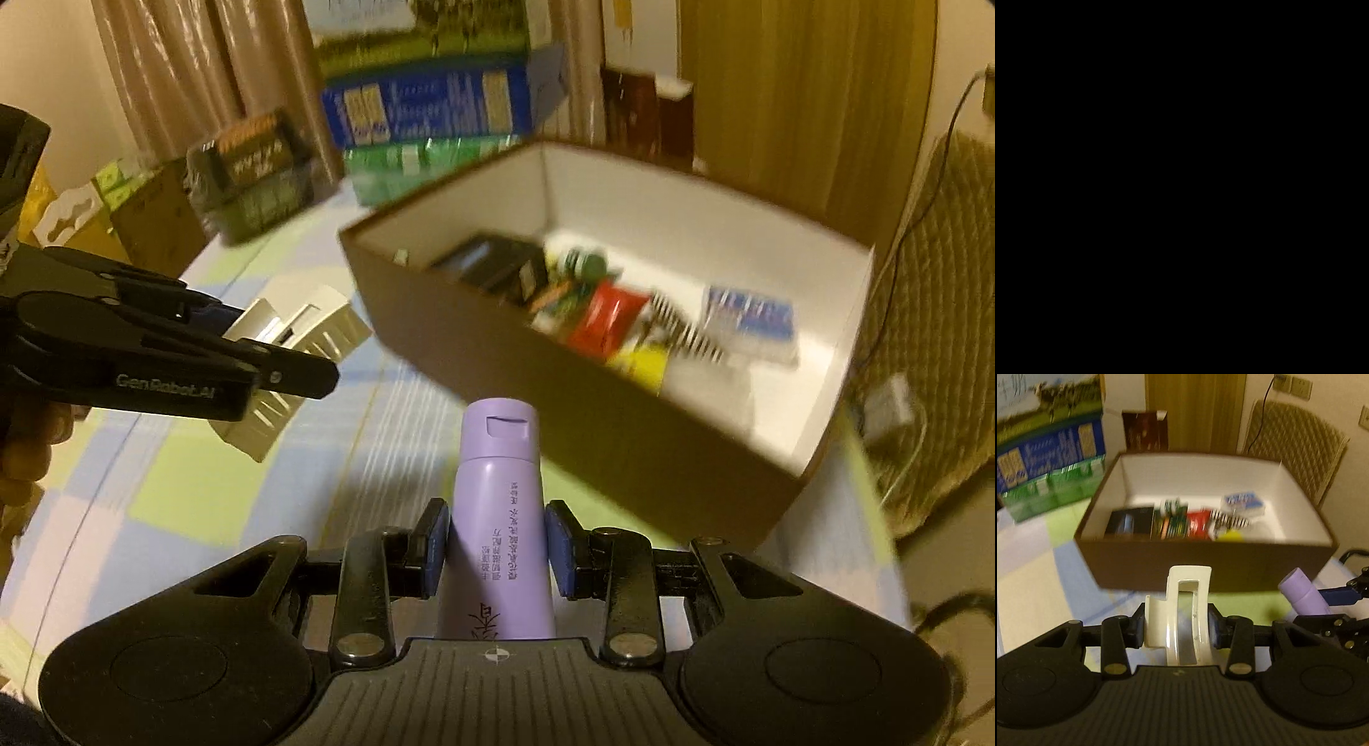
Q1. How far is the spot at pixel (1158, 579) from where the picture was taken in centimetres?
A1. 28.3

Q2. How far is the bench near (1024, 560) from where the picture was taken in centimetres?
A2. 34.1

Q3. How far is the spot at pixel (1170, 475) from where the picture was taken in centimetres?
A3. 41.7

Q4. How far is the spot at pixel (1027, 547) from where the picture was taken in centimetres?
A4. 36.1

